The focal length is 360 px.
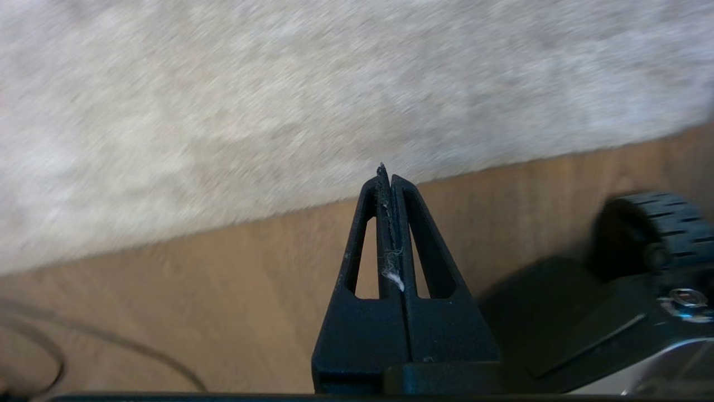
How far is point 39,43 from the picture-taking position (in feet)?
1.300

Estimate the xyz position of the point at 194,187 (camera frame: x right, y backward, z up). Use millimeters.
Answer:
(-221, -489, 25)

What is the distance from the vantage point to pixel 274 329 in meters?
0.636

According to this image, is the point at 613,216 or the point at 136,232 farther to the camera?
the point at 136,232

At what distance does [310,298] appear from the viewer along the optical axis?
0.598 metres

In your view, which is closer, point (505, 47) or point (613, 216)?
point (505, 47)

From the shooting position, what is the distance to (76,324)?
0.635 metres

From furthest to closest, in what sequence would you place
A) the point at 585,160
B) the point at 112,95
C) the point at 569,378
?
the point at 585,160, the point at 112,95, the point at 569,378

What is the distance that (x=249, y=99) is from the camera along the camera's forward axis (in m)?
0.427

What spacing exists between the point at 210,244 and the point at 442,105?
1.267 ft

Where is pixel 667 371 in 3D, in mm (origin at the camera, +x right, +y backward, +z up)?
(269, -310, -143)

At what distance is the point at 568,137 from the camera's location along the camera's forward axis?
44.8cm

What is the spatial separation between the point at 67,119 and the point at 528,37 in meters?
0.552

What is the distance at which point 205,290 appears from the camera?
59.1cm

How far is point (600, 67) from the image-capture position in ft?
1.336

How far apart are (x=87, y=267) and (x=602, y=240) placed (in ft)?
2.576

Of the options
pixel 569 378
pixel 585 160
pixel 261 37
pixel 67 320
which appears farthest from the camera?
pixel 67 320

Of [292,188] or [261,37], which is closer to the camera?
[261,37]

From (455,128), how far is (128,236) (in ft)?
1.608

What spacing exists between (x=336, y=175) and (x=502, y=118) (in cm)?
21.9

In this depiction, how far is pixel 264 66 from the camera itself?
0.408 meters

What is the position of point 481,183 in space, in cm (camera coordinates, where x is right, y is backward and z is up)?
(16.9, -49.3, 3.1)

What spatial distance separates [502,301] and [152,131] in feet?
1.784
